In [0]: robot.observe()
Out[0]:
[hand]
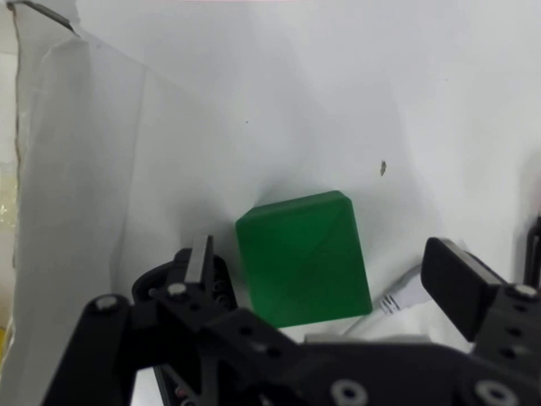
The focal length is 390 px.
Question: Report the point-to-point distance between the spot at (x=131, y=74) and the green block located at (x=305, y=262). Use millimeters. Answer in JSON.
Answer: {"estimate_mm": 140}

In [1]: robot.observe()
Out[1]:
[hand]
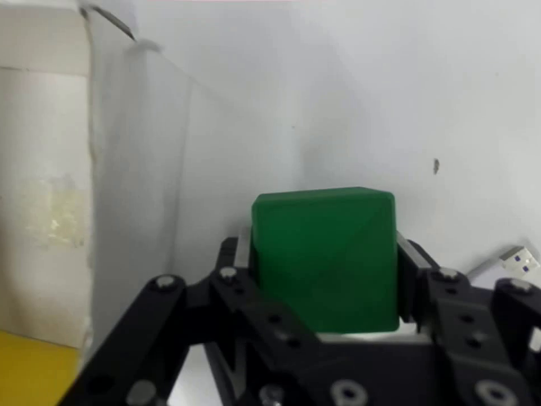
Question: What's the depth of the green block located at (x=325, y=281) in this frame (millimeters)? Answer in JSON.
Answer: {"estimate_mm": 147}

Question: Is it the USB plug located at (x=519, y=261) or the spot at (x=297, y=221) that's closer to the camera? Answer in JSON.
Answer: {"estimate": "spot at (x=297, y=221)"}

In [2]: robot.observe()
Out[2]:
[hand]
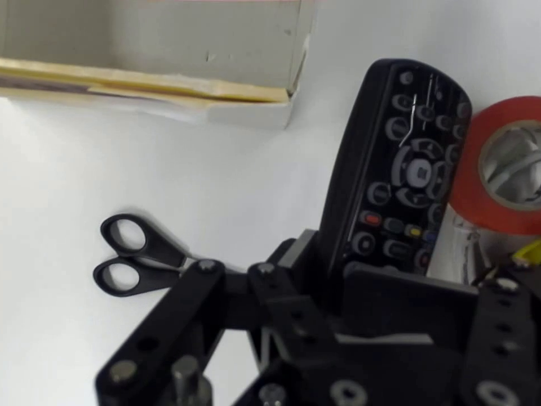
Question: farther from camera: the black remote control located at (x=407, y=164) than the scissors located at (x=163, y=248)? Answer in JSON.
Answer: {"estimate": false}

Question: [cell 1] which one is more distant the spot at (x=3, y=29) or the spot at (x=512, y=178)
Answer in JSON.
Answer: {"estimate": "spot at (x=512, y=178)"}

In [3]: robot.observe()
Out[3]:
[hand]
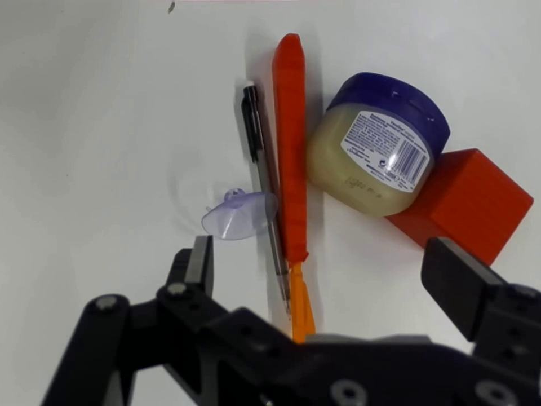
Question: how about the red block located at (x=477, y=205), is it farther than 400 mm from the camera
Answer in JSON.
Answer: {"estimate": false}

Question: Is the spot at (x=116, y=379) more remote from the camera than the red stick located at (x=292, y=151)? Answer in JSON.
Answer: {"estimate": false}

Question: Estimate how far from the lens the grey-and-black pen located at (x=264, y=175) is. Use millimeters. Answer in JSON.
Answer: {"estimate_mm": 245}

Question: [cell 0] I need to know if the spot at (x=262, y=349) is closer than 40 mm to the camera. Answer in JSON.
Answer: {"estimate": false}

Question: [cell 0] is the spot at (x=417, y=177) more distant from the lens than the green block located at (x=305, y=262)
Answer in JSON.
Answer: {"estimate": true}

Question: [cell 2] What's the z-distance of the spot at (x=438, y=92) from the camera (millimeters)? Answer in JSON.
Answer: {"estimate_mm": 157}

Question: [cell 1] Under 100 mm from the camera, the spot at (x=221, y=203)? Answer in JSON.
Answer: {"estimate": false}

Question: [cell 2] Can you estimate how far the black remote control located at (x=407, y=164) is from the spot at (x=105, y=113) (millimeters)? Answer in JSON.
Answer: {"estimate_mm": 173}

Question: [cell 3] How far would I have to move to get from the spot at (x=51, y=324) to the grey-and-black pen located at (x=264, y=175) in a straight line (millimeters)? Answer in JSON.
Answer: {"estimate_mm": 158}

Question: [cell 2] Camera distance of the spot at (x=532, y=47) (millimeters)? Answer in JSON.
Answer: {"estimate_mm": 218}

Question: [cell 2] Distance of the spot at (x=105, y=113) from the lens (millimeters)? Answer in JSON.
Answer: {"estimate_mm": 227}

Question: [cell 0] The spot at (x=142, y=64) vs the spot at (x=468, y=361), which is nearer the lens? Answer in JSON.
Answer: {"estimate": "spot at (x=468, y=361)"}

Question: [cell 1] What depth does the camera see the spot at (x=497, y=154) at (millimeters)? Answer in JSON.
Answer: {"estimate_mm": 202}

